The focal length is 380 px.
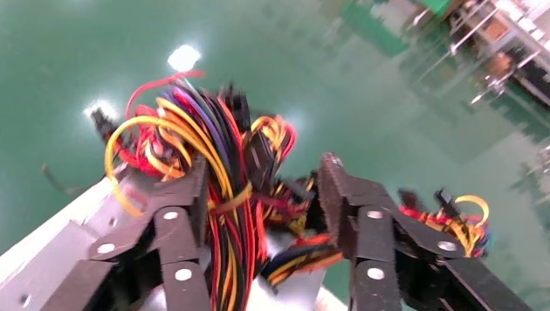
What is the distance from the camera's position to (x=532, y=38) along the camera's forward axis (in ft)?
18.805

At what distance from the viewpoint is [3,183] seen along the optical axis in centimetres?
112.9

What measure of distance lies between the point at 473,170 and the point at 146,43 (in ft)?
10.203

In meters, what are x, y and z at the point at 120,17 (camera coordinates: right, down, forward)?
(-0.820, -0.736, 1.956)

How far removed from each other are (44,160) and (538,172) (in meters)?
5.090

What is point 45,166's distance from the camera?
125.2 cm

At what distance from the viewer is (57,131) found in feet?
4.437

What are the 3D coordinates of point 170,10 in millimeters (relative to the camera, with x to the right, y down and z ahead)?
(-645, -890, 2299)

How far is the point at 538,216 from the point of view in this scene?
3.836 metres

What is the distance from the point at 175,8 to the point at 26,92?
1245mm

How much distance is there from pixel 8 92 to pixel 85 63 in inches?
15.28

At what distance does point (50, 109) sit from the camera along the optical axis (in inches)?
54.17

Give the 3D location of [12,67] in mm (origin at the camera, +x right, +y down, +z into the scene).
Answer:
(-1015, -341, 1380)

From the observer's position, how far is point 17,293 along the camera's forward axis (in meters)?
0.175

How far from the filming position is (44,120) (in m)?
1.337

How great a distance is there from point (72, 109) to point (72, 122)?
6.7 cm

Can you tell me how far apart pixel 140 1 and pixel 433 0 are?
4.961 meters

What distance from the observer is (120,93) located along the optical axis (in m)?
1.661
